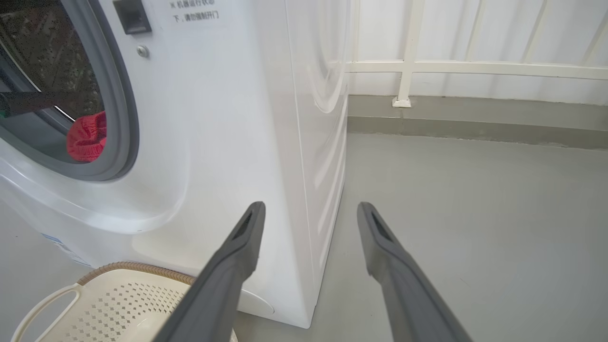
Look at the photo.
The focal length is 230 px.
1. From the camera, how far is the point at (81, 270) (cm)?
54.1 cm
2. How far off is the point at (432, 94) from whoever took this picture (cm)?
100.2 cm
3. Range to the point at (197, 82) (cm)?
14.2 cm
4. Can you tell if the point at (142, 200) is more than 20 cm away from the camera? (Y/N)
Y
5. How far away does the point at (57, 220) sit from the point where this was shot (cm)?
37.6 cm
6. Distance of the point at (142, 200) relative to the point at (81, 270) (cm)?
46.9 cm
